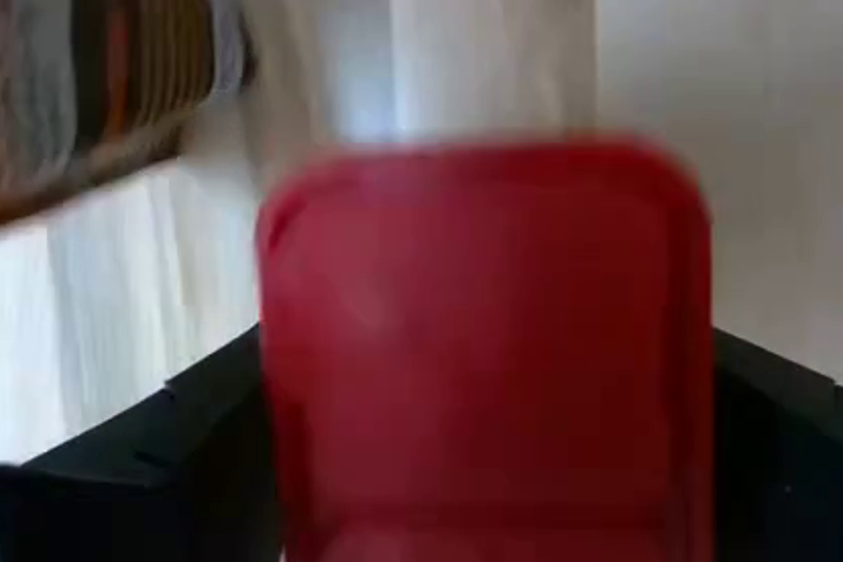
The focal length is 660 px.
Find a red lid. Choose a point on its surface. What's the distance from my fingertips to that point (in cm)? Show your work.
Where the fingertips would meet: at (472, 337), depth ≈ 11.0 cm
Red lid: at (489, 339), depth ≈ 6.8 cm
Ahead = object depth - fingertip depth = 6.8 - 11.0 = -4.2 cm
Right of the fingertips ≈ -0.2 cm
Down from the fingertips ≈ -0.7 cm
Distance = √(ahead² + right² + down²) = √((-4.2)² + (-0.2)² + (-0.7)²) = 4.3 cm
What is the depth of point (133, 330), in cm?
16.3
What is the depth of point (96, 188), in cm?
12.3
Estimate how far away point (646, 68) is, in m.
0.140
